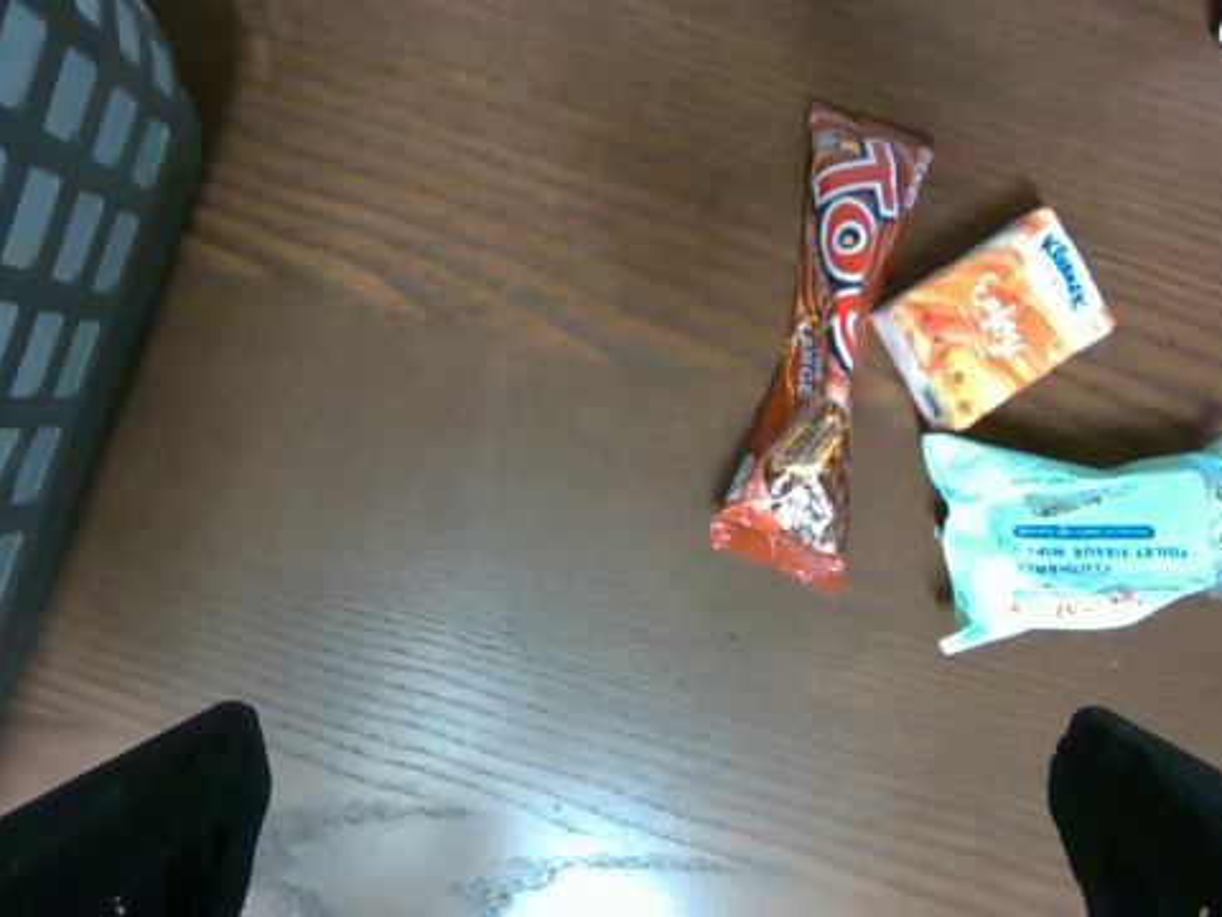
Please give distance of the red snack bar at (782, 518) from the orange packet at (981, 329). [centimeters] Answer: About 10 centimeters, straight-line.
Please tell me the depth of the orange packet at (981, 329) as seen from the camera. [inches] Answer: Depth: 12 inches.
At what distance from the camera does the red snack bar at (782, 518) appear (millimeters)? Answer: That's 300 millimeters.
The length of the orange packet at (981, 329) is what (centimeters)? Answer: close to 8 centimeters
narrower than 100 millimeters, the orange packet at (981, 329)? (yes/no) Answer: Yes
